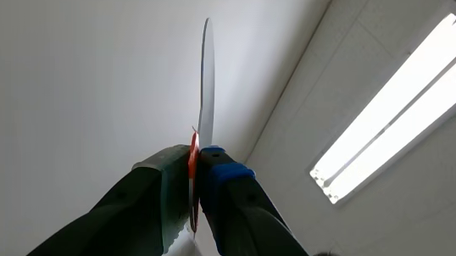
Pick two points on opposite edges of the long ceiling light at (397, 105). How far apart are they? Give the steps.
Actual size ~ 26.5 cm
Edge pixels: (382, 88), (420, 131)
Apparent size = sqrt((420 - 382)**2 + (131 - 88)**2) = 57 px
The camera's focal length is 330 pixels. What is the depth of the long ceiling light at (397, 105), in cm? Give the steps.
Distance = focal length * actual size / apparent size = 330 * 26.5 / 57 = 153.4 cm
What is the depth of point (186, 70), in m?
1.48
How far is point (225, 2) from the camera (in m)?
1.30
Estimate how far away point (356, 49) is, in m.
1.61
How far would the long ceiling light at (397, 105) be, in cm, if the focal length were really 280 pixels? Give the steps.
Distance = focal length * actual size / apparent size = 280 * 26.5 / 57 = 130.2 cm
